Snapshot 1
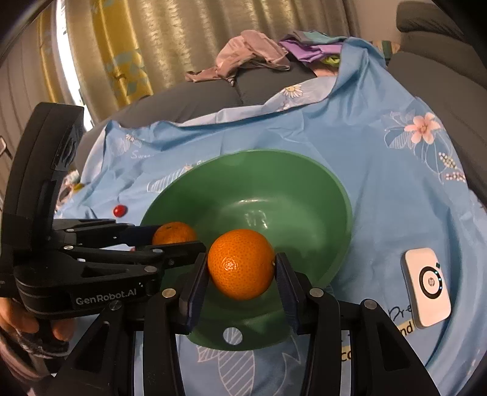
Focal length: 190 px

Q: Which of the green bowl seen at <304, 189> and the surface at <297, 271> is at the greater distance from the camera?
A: The farther one is the green bowl seen at <304, 189>.
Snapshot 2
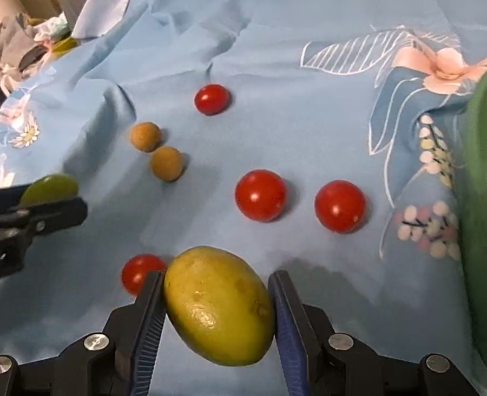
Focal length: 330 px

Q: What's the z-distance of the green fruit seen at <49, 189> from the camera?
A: I'd estimate 0.179m.
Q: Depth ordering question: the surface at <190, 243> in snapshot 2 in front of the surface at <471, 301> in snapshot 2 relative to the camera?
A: nope
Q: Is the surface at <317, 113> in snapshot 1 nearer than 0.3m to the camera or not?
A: nope
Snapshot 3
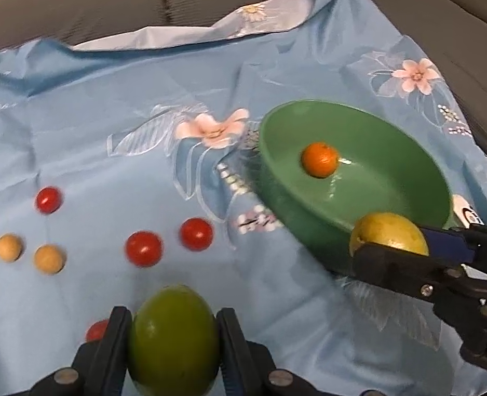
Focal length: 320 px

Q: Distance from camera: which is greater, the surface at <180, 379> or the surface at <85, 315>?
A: The surface at <85, 315>.
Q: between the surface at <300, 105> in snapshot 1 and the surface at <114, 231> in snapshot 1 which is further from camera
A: The surface at <300, 105> in snapshot 1 sits farther back.
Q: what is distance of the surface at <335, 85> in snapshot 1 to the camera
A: Looks like 0.400m.
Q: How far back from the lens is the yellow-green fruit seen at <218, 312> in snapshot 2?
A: Estimated at 0.095m.
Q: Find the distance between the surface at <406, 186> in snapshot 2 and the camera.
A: Roughly 0.164m.
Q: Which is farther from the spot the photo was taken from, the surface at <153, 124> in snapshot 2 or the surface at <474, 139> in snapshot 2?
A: The more distant is the surface at <153, 124> in snapshot 2.
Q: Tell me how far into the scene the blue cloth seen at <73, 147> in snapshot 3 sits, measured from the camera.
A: Somewhere near 0.319m.
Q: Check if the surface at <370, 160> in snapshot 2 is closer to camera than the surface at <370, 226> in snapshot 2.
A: nope
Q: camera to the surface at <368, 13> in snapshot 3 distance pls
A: It's roughly 0.673m from the lens.
